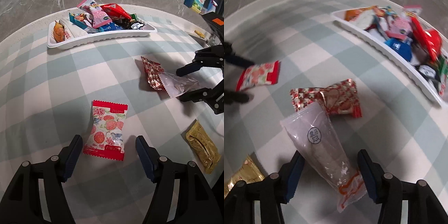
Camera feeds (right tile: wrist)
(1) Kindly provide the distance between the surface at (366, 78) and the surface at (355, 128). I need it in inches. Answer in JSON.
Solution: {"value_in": 3}
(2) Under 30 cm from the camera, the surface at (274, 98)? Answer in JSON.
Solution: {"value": true}
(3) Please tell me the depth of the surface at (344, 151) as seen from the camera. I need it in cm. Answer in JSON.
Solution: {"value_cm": 12}
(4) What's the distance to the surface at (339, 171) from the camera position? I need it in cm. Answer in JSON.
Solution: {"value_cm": 10}
